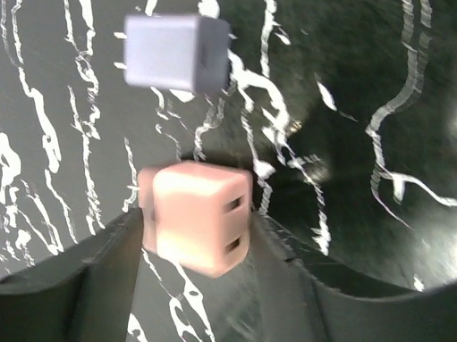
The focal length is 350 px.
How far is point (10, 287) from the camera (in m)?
0.063
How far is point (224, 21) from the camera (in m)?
0.137
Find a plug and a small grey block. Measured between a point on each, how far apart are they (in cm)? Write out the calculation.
Plug: at (195, 218), depth: about 13.6 cm
Small grey block: at (175, 51), depth: about 12.8 cm
Offset in the image plane: about 6.3 cm
Depth offset = 13.6 - 12.8 = 0.8 cm
Total distance = sqrt(offset in the image plane^2 + depth offset^2) = sqrt(6.3^2 + 0.8^2) = 6.4 cm
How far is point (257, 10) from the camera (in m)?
0.137
